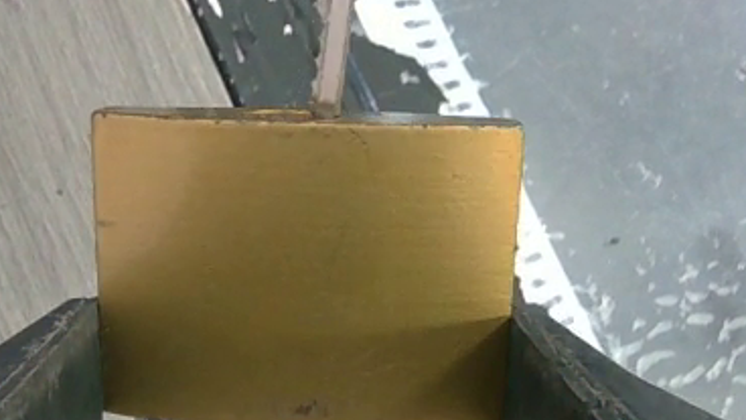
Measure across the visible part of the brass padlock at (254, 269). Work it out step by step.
Actual span: about 6.4 cm
Endpoints: (97, 266), (511, 275)
Apparent span = sqrt((511 - 97)^2 + (275 - 266)^2) = 414 px
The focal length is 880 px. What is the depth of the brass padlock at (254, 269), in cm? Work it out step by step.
Depth = focal length * actual span / apparent span = 880 * 6.4 / 414 = 13.6 cm
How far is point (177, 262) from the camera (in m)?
0.135
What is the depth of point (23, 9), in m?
0.309
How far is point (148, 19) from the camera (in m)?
0.335
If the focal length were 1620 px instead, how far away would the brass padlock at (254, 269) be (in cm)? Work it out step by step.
Depth = focal length * actual span / apparent span = 1620 * 6.4 / 414 = 25.0 cm
